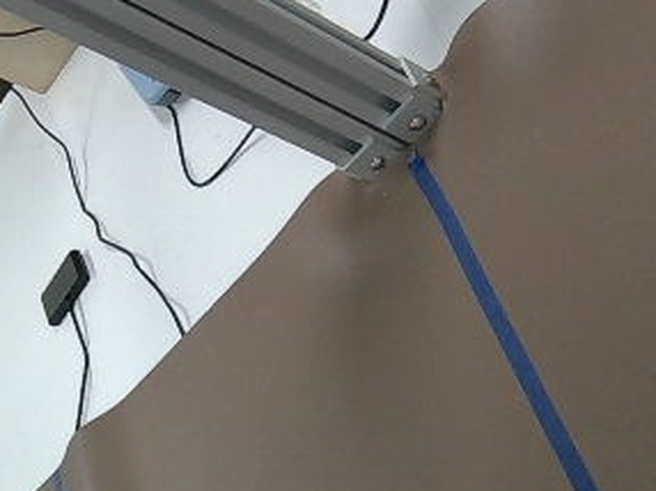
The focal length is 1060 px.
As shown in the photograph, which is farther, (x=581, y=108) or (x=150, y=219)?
(x=150, y=219)

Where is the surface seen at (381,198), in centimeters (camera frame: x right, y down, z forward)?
(3.1, -2.7, 63.2)

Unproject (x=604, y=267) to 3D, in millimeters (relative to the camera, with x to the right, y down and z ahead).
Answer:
(127, 11, 511)

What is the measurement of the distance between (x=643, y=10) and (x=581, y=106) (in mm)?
52

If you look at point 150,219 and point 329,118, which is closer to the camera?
point 329,118

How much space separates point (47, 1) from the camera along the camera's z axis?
1.596ft

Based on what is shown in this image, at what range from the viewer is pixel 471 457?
0.53 metres

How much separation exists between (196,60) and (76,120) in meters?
0.70

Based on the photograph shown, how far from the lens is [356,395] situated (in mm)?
601

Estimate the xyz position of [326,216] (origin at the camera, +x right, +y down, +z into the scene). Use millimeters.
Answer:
(-1, -17, 664)

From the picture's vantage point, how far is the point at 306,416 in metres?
0.62

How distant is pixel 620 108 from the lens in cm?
53.2

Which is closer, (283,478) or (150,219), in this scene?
(283,478)

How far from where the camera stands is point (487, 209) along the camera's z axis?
1.876ft

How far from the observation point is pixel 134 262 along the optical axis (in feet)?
3.36

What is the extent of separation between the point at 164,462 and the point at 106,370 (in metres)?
0.31

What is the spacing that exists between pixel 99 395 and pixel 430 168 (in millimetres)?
513

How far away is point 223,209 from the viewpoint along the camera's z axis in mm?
940

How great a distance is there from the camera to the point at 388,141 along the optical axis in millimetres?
615

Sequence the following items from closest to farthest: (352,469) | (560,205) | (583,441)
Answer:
(583,441) → (560,205) → (352,469)

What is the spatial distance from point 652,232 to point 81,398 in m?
0.67

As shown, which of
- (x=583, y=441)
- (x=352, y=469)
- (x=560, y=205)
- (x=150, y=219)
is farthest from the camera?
(x=150, y=219)

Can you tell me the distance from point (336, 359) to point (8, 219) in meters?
0.77
